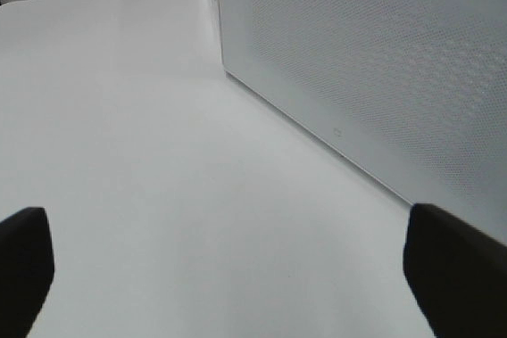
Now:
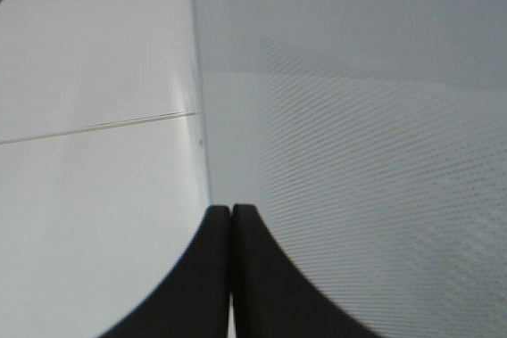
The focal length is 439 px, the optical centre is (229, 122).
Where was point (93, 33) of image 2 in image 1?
out of view
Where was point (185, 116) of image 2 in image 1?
out of view
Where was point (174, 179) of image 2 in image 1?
[195, 21]
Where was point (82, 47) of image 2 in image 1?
out of view
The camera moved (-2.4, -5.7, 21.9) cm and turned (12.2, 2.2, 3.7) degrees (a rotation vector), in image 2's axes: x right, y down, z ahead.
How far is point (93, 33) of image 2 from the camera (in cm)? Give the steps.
In image 1: out of view, so can't triangulate
Depth by eye ≈ 70.2 cm
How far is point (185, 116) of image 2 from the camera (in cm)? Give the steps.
In image 1: out of view, so can't triangulate
Depth by eye ≈ 48.9 cm
